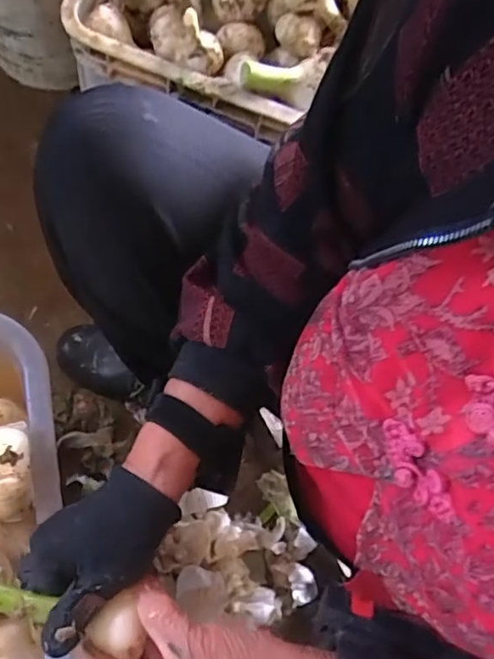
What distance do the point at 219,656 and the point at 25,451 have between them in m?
0.193

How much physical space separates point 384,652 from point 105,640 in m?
0.167

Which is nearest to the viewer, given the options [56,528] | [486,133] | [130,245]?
[486,133]

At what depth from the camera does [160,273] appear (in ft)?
1.294

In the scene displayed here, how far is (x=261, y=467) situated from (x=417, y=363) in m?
0.519

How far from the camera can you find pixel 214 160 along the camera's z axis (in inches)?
15.60

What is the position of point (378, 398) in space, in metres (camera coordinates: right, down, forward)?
(0.058, 0.034, 0.275)

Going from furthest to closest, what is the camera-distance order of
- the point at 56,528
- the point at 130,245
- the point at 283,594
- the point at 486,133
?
the point at 283,594, the point at 130,245, the point at 56,528, the point at 486,133

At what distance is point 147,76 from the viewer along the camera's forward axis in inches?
23.22

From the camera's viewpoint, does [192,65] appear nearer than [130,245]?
No

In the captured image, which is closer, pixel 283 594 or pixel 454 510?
pixel 454 510

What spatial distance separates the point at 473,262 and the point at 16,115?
89.1 cm

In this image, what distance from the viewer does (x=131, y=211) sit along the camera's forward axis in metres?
0.362

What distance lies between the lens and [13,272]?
0.779m

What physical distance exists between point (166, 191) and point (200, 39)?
0.940 feet

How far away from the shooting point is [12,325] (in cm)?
43.7

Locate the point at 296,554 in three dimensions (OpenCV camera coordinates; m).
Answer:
(0.058, 0.285, 0.699)

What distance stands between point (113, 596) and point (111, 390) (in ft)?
1.375

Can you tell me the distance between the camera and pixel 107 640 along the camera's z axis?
0.994 feet

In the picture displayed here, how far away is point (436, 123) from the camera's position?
0.236 metres

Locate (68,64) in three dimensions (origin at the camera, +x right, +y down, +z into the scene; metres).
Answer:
(-0.278, -0.395, 0.872)

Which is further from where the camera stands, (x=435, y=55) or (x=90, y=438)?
(x=90, y=438)

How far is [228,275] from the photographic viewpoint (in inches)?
14.56
